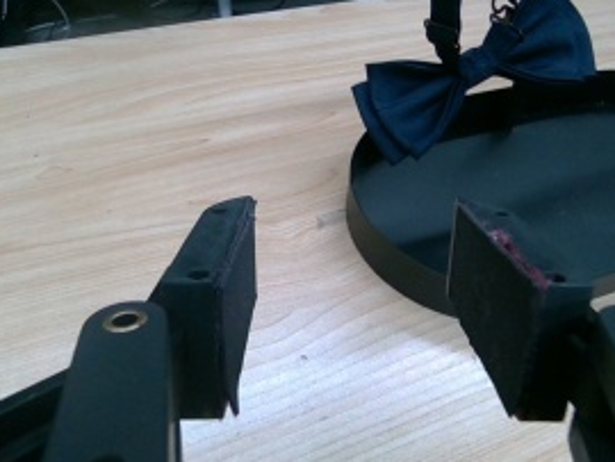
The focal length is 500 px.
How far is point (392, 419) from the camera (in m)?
0.222
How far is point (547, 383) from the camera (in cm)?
7.5
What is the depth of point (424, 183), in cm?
32.2
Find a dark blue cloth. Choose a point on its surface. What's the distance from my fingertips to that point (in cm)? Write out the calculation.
Where the fingertips would meet: at (349, 242), depth: about 11.4 cm
Dark blue cloth: at (536, 48), depth: about 24.5 cm
Ahead = object depth - fingertip depth = 24.5 - 11.4 = 13.1 cm
Right of the fingertips: about 10.4 cm
Down from the fingertips: about -8.8 cm
Straight-line distance = sqrt(ahead^2 + right^2 + down^2) = sqrt(13.1^2 + 10.4^2 + (-8.8)^2) = 18.9 cm
